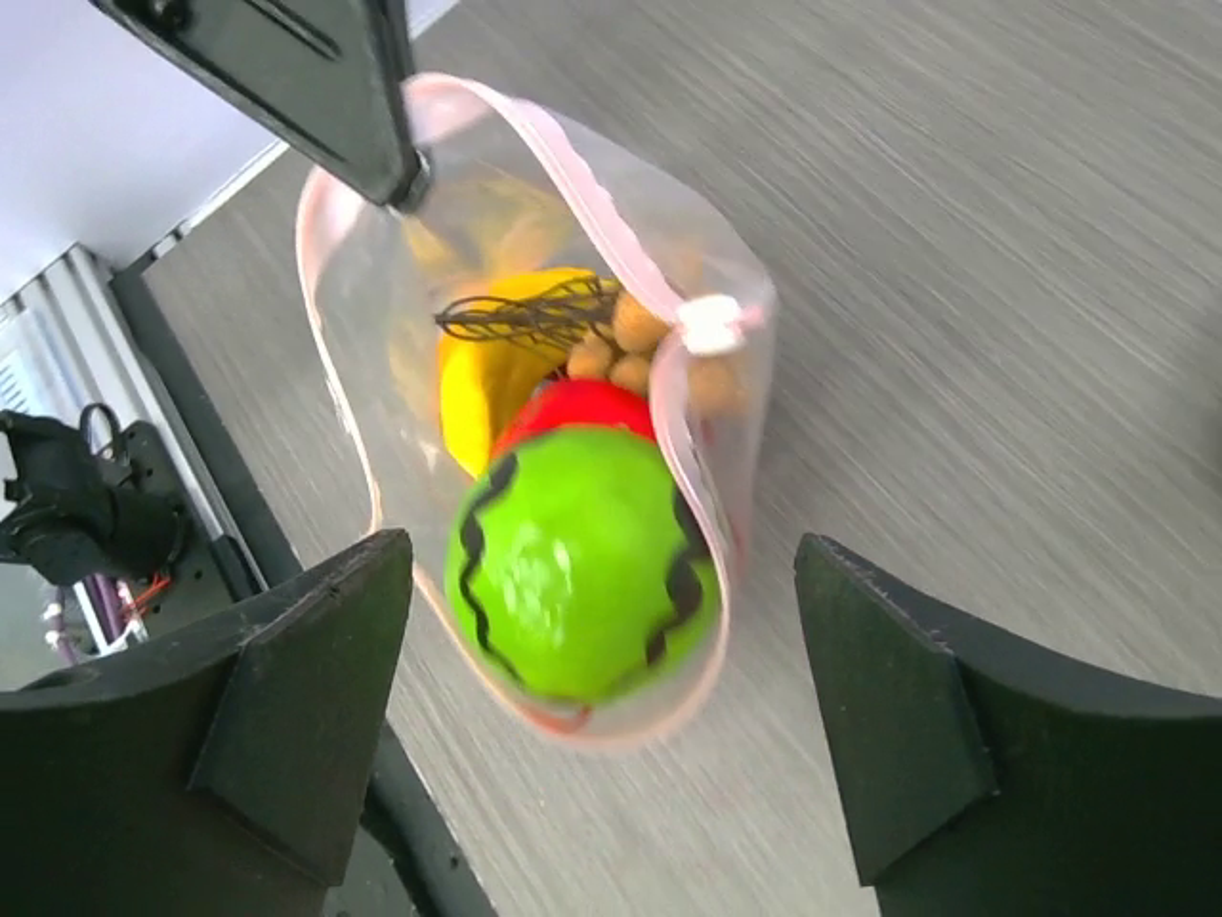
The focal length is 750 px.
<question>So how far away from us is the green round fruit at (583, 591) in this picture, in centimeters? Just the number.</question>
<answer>19.5</answer>
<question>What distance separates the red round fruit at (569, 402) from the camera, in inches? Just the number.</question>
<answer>9.1</answer>
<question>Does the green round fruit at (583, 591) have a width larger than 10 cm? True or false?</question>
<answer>False.</answer>
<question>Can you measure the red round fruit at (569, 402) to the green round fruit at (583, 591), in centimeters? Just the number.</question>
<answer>6.3</answer>
